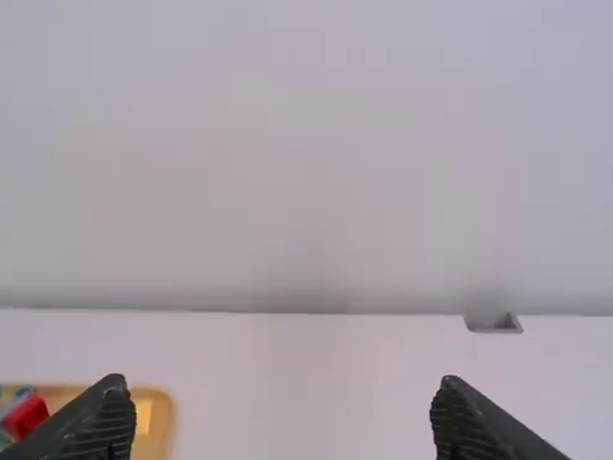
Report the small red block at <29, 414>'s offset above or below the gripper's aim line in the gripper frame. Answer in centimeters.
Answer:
Down: 27.9 cm.
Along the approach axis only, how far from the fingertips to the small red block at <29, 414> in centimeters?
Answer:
25.2 cm.
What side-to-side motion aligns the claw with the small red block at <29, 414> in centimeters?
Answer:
Left: 23.4 cm.
